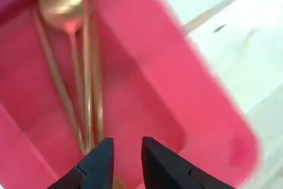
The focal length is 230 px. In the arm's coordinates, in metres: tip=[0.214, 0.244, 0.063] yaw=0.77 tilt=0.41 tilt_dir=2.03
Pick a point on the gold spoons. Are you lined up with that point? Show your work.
Gold spoons: pixel (76, 72)
Where the gripper would land: (110, 135)
Gap right in the image ≈ -0.027 m
Gap up in the image ≈ 0.050 m
Image right, in the arm's axes = (cos(yaw), sin(yaw)) = (cos(0.77), sin(0.77)) = (0.718, 0.696)
Image up, in the arm's axes = (-sin(yaw), cos(yaw)) = (-0.696, 0.718)
Move = gap right × image right + gap up × image up = -0.027 × (0.718, 0.696) + 0.050 × (-0.696, 0.718) = (-0.054, 0.017) m
Target = tip + move = (0.214, 0.244) + (-0.054, 0.017) = (0.160, 0.261) m
Length of the move = √((-0.054)² + 0.017²) = 0.057 m
Lined up (within 0.02 m)? 0.057 ≥ 0.02, so no
